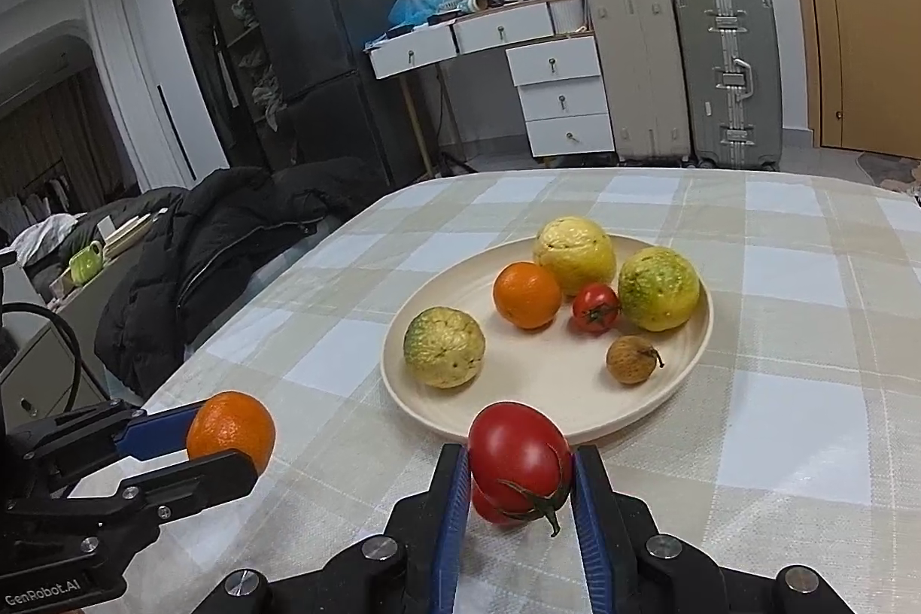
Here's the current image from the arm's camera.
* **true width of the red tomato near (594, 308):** 3 cm
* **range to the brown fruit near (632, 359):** 22 cm
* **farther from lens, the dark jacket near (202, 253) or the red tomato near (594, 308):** the dark jacket
